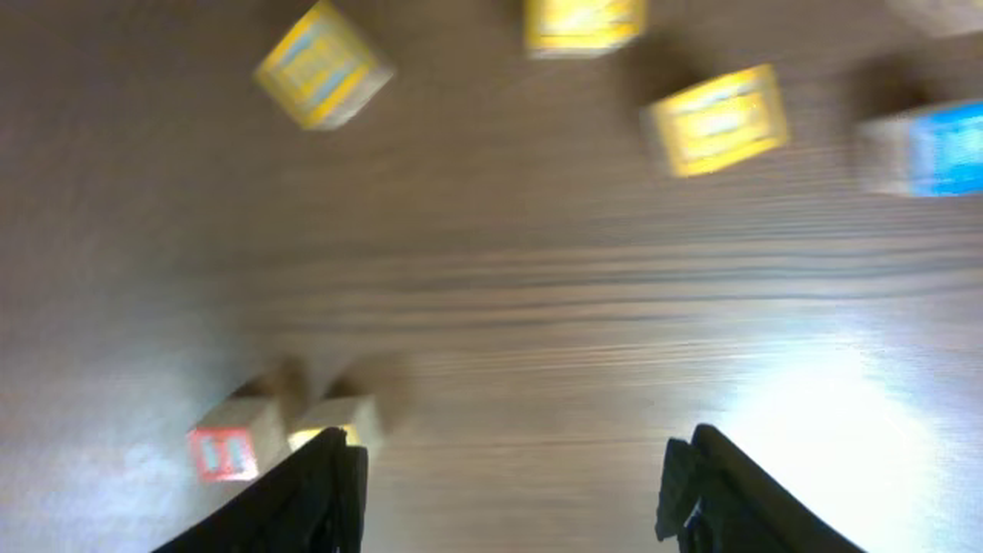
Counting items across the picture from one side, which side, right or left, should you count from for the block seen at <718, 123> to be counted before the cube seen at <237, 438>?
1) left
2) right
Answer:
2)
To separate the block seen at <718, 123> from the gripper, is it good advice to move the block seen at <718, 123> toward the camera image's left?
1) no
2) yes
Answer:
1)
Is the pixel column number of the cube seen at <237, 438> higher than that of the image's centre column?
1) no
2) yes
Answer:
1)
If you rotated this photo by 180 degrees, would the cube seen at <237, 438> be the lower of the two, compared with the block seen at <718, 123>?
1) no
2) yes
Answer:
1)
